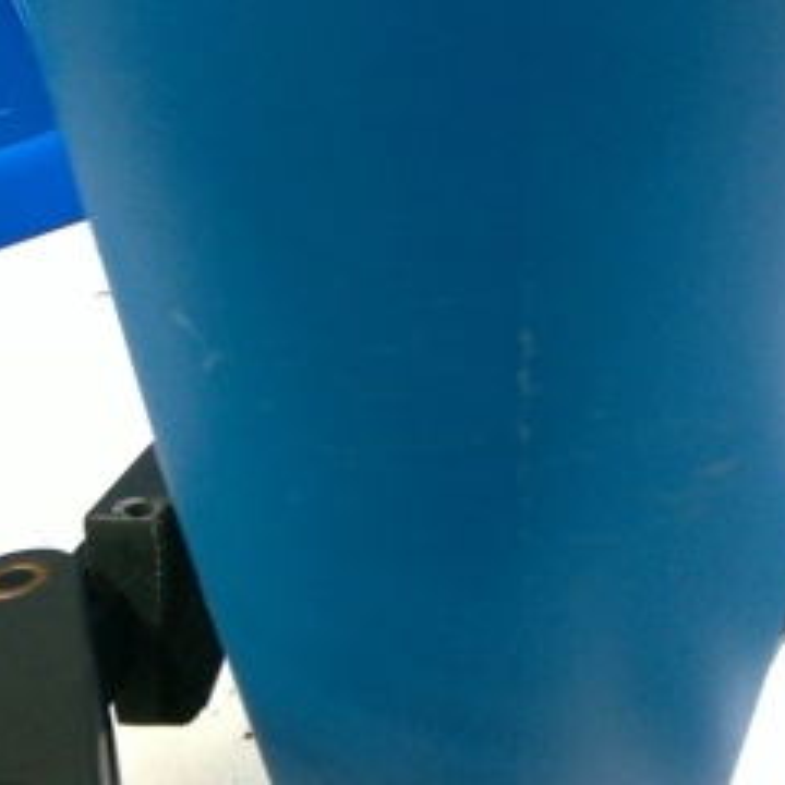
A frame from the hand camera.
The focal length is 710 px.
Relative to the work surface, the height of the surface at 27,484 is 0.0 cm.
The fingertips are 6.8 cm off the work surface.
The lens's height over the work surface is 14.1 cm.
